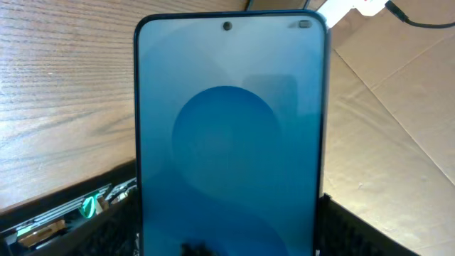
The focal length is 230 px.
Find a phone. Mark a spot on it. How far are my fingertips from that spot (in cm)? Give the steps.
Where the fingertips would meet: at (226, 209), depth ≈ 9.5 cm
Phone: at (231, 66), depth ≈ 7.8 cm
Ahead = object depth - fingertip depth = 7.8 - 9.5 = -1.7 cm
Right of the fingertips ≈ 0.2 cm
Down from the fingertips ≈ -5.4 cm
Distance = sqrt(ahead^2 + right^2 + down^2) = sqrt((-1.7)^2 + 0.2^2 + (-5.4)^2) = 5.7 cm
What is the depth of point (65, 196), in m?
0.32
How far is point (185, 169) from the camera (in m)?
0.09
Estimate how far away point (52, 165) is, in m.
0.27
